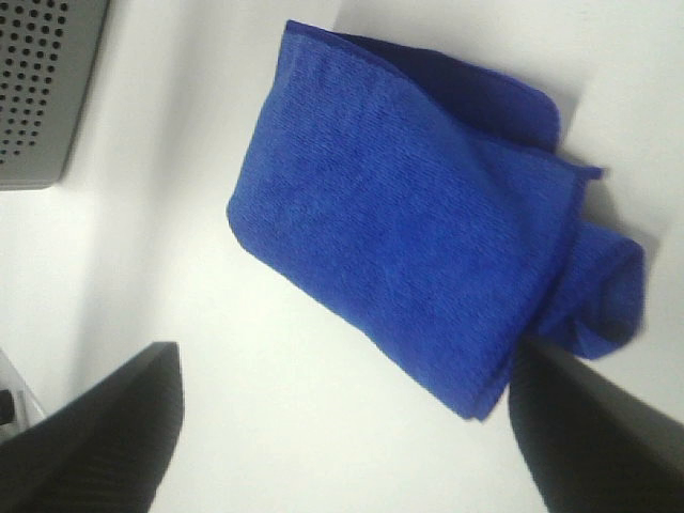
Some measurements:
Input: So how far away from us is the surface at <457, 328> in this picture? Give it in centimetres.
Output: 20.0 centimetres.
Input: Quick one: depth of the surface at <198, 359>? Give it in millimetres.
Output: 378 millimetres.
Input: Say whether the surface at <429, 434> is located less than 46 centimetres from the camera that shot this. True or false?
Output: True.
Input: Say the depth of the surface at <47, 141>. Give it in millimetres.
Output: 469 millimetres.
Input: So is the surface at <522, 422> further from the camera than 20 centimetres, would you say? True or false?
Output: False.
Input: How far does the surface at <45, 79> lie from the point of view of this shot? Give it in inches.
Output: 17.2 inches.
